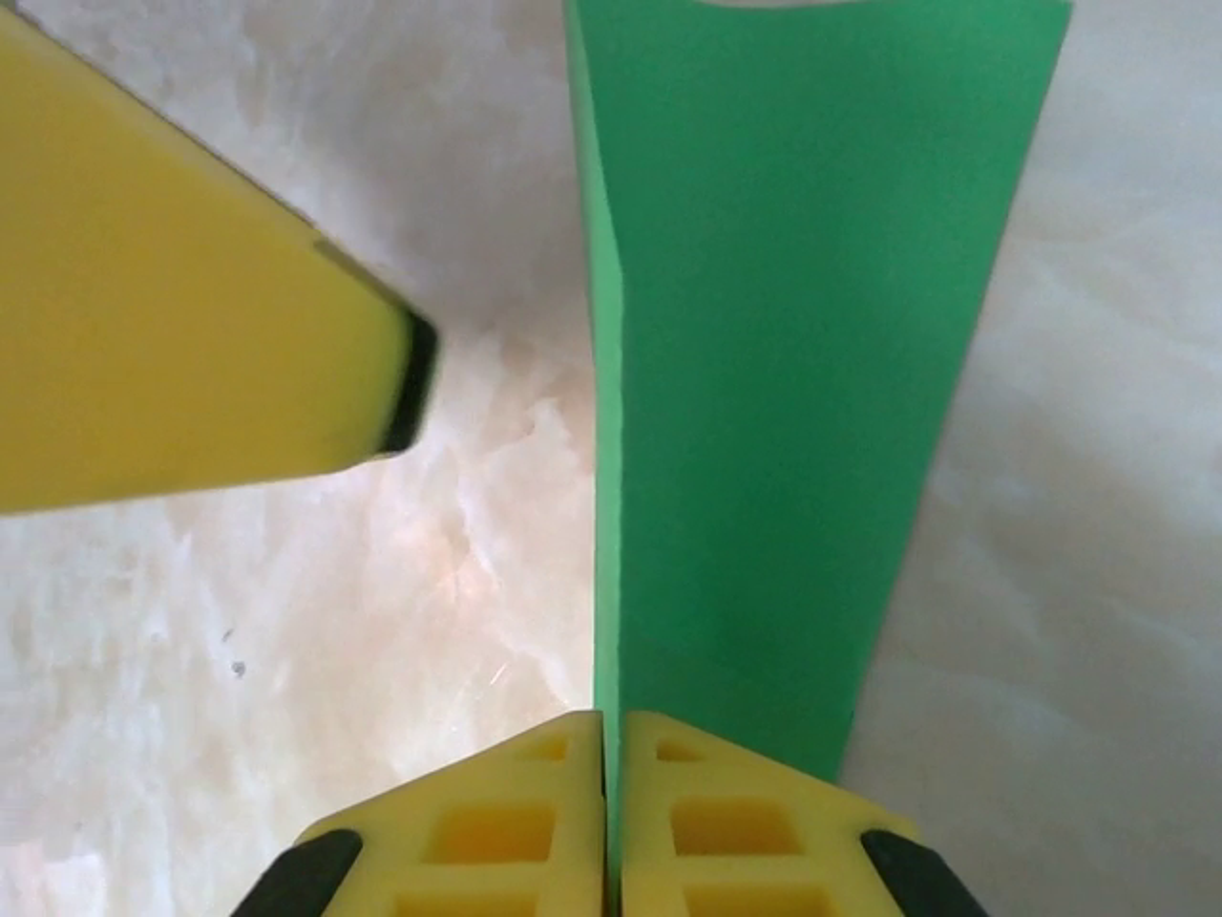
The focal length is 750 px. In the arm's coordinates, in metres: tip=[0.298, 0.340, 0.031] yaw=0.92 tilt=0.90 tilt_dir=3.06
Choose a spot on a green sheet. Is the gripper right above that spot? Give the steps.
Green sheet: at (799, 172)
Spot straight below the gripper: (692, 739)
Gap right in the picture ~ 0.024 m
Gap up in the picture ~ 0.082 m
Picture right, in the arm's axes = (cos(yaw), sin(yaw)) = (cos(0.92), sin(0.92)) = (0.606, 0.796)
Picture up, in the arm's axes = (-sin(yaw), cos(yaw)) = (-0.796, 0.606)
Move = gap right * picture right + gap up * picture up = 0.024 * (0.606, 0.796) + 0.082 * (-0.796, 0.606) = (-0.051, 0.069) m
Target = tip + move = (0.298, 0.340) + (-0.051, 0.069) = (0.247, 0.409) m
Length of the move = sqrt((-0.051)**2 + 0.069**2) = 0.086 m
Lined up (within 0.02 m)? 0.086 >= 0.02, so no
